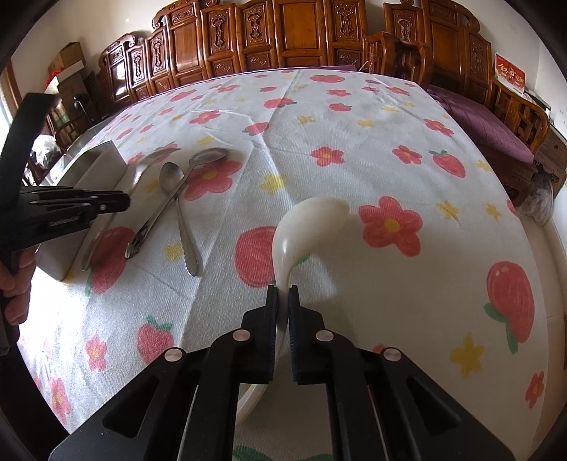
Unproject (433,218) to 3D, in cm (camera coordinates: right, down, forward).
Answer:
(12.9, -1.8, 15.2)

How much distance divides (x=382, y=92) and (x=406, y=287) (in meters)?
0.396

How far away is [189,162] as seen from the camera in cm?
23.2

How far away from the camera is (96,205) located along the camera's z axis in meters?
0.138

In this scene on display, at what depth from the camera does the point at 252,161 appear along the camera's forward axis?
215mm

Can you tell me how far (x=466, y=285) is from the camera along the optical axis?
0.116m

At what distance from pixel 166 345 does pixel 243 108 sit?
0.345 metres

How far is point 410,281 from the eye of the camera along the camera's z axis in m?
0.127

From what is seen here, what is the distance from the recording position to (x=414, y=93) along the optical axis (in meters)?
0.335

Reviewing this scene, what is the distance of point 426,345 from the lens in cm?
10.2

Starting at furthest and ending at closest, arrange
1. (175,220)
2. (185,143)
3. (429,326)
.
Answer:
(185,143)
(175,220)
(429,326)

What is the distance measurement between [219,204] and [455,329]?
8.30 inches

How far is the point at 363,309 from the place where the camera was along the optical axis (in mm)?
122

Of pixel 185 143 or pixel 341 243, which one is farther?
pixel 185 143

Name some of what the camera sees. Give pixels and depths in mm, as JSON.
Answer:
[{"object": "white ceramic spoon", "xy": [308, 223], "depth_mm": 125}]

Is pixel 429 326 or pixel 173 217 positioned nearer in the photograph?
pixel 429 326

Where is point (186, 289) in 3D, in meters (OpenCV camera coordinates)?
(-0.068, 0.035, 0.142)

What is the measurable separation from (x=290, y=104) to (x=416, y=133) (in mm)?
196
